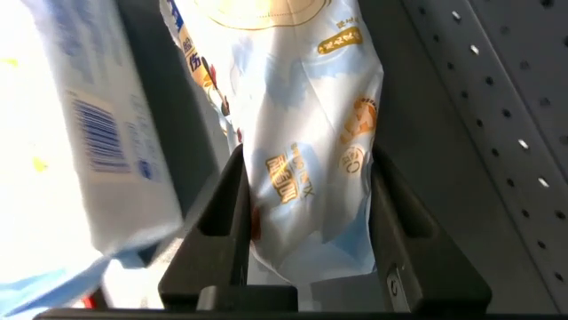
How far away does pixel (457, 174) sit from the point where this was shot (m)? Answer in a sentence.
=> Pixel (457, 174) lies at roughly 0.228 m from the camera.
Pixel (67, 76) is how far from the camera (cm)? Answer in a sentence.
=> From the lens, pixel (67, 76) is about 10.8 cm away.
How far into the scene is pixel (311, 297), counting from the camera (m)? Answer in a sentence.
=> From the lens, pixel (311, 297) is about 0.201 m away.
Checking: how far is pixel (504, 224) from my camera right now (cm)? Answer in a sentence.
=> In camera coordinates, pixel (504, 224) has a depth of 22.5 cm.
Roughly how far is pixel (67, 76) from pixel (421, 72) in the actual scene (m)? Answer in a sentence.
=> The direct distance between pixel (67, 76) and pixel (421, 72) works out to 0.233 m.
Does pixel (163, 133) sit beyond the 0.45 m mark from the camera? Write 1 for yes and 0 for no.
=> 0
